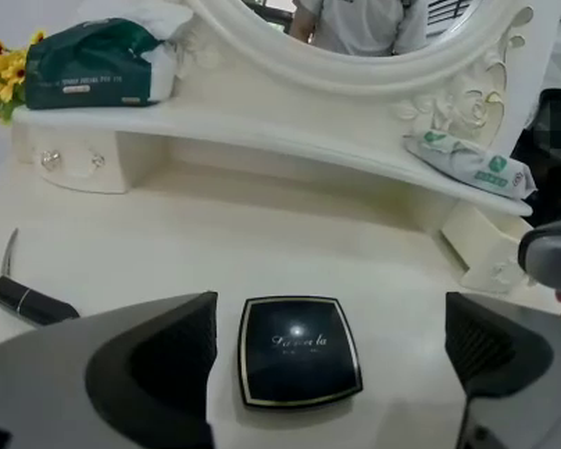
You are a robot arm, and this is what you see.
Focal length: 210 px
> The point at <410, 342> and the black square compact at <299, 349>: which one is nearer to the camera?
A. the black square compact at <299, 349>
B. the point at <410, 342>
A
> am i right that the point at <442, 149> is further from camera than the point at <368, 231>
A. Yes
B. No
B
> How far is the point at <472, 214> from where the picture was taken?
A. 38.7 centimeters
B. 26.6 centimeters
C. 18.2 centimeters
D. 56.4 centimeters
C
> Estimate the true distance between the black square compact at <299, 349> and the point at <243, 60>.
A. 7.1 centimeters
B. 14.4 centimeters
C. 29.2 centimeters
D. 59.4 centimeters
C
> Checking: how far is the point at <497, 148> from my camera right now?
A. 27.1 centimeters
B. 59.0 centimeters
A
> How far away from the viewer does the point at <243, 60> sit?
A. 21.5 centimeters
B. 4.8 centimeters
C. 13.0 centimeters
D. 7.9 centimeters
A
> What's the spatial distance between the point at <410, 342> and the point at <497, 148>?
A. 189.0 centimeters
B. 92.6 centimeters
C. 45.4 centimeters
D. 22.2 centimeters
C
> Please compute the straight-line distance between the point at <472, 214> and the point at <442, 149>.
A. 9.0 centimeters
B. 5.1 centimeters
A
